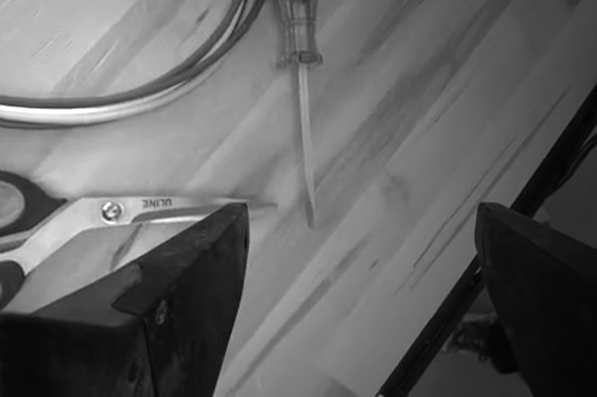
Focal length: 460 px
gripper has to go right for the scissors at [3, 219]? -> no
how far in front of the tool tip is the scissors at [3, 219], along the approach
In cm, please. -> approx. 11.2 centimetres
